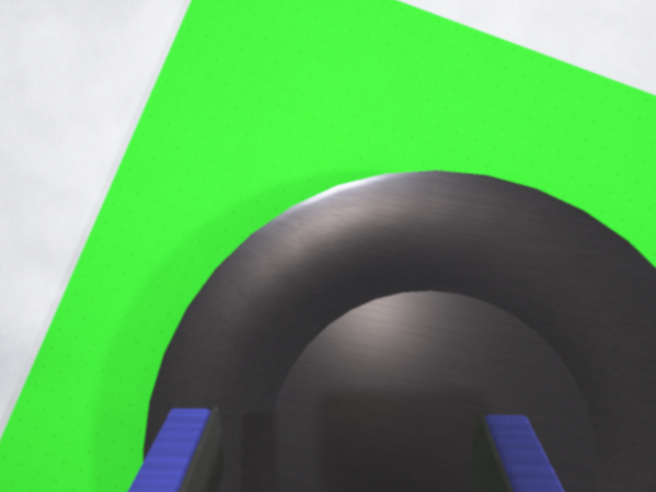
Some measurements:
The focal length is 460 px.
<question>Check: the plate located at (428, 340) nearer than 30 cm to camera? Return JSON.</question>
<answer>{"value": true}</answer>
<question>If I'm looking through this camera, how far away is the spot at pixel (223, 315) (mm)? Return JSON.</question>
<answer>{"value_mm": 217}</answer>
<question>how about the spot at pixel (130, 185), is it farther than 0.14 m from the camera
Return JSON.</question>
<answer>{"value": true}</answer>
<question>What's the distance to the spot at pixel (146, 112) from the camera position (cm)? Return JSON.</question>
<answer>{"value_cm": 24.0}</answer>
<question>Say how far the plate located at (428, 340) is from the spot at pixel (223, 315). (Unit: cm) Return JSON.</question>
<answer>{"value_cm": 9.7}</answer>
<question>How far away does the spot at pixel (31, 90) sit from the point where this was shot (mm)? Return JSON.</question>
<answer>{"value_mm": 248}</answer>
